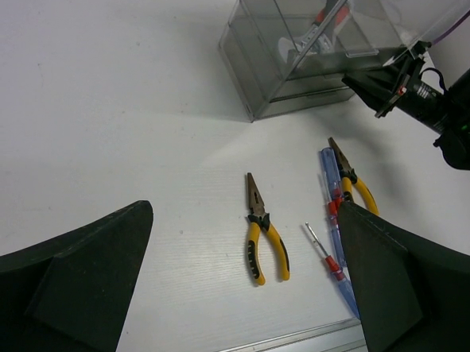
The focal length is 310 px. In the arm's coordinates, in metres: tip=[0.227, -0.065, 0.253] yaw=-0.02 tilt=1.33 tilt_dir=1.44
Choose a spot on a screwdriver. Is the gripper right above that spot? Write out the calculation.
Screwdriver: pixel (343, 283)
Where the gripper would land: (163, 270)
Offset right in the picture ≈ 0.259 m
Offset up in the picture ≈ -0.008 m
Picture right, in the arm's axes = (cos(yaw), sin(yaw)) = (cos(-0.02), sin(-0.02)) = (1.000, -0.020)
Picture up, in the arm's axes = (-sin(yaw), cos(yaw)) = (0.020, 1.000)
Move = offset right × picture right + offset up × picture up = 0.259 × (1.000, -0.020) + (-0.008) × (0.020, 1.000) = (0.259, -0.013) m
Goal = tip + move = (0.227, -0.065) + (0.259, -0.013) = (0.486, -0.078) m
Distance to move = √(0.259² + (-0.013)²) = 0.259 m
Lined up (within 0.02 m)? 0.259 ≥ 0.02, so no
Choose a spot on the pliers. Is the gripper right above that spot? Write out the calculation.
Pliers: pixel (258, 218)
Where the gripper would land: (163, 270)
Offset right in the picture ≈ 0.121 m
Offset up in the picture ≈ 0.076 m
Picture right, in the arm's axes = (cos(yaw), sin(yaw)) = (cos(-0.02), sin(-0.02)) = (1.000, -0.020)
Picture up, in the arm's axes = (-sin(yaw), cos(yaw)) = (0.020, 1.000)
Move = offset right × picture right + offset up × picture up = 0.121 × (1.000, -0.020) + 0.076 × (0.020, 1.000) = (0.123, 0.074) m
Goal = tip + move = (0.227, -0.065) + (0.123, 0.074) = (0.350, 0.009) m
Distance to move = √(0.123² + 0.074²) = 0.144 m
Lined up (within 0.02 m)? 0.144 ≥ 0.02, so no
